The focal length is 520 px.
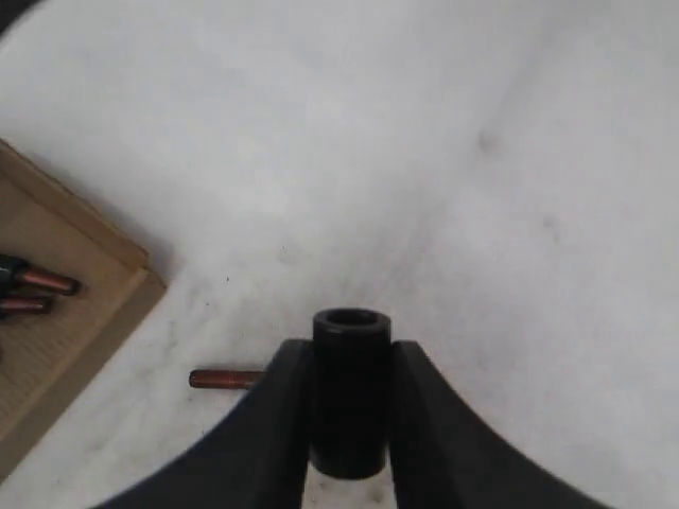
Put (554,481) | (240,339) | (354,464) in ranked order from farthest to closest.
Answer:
(240,339) > (354,464) > (554,481)

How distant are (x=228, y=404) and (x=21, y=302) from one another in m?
0.11

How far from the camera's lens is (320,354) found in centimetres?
10.7

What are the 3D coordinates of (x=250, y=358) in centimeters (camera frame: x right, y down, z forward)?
(-4.5, 6.4, 26.2)

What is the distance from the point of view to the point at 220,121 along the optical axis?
291 millimetres

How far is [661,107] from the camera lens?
0.30m

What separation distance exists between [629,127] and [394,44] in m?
0.14

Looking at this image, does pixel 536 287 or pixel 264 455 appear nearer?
pixel 264 455

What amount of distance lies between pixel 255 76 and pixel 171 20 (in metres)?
0.06

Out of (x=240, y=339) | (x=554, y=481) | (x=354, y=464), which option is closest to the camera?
(x=554, y=481)

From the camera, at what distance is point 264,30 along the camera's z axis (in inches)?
11.98

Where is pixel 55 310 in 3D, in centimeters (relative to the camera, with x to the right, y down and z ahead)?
(-14.2, 3.9, 26.3)

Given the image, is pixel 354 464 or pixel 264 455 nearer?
pixel 264 455

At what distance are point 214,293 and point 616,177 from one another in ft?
0.74

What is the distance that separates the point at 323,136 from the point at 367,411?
0.676ft

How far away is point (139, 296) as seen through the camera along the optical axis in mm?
242

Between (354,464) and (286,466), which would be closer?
(286,466)

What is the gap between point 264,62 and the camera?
0.30 metres

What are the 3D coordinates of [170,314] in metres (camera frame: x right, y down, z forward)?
(-0.086, 0.042, 0.266)

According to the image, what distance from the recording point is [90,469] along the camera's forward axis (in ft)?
0.81

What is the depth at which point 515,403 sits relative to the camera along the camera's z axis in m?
0.26

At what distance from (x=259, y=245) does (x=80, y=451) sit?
0.13 m

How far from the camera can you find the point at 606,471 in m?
0.26
